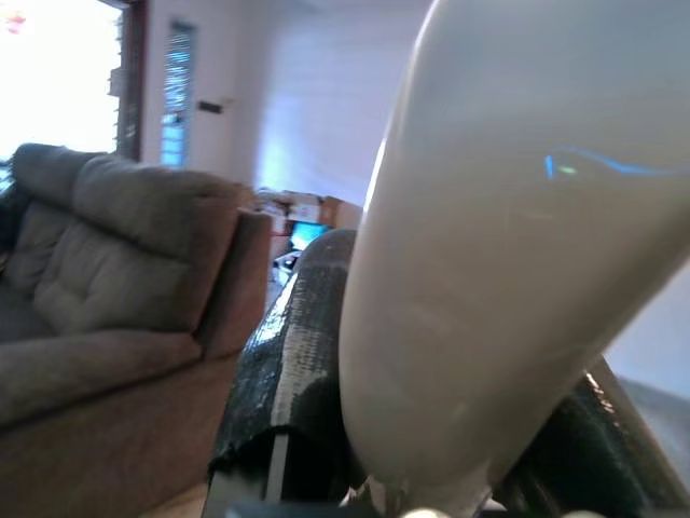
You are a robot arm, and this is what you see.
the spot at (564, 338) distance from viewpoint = 62 mm
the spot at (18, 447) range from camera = 793 mm
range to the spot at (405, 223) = 64 mm
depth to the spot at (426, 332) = 66 mm
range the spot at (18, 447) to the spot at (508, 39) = 1032 mm
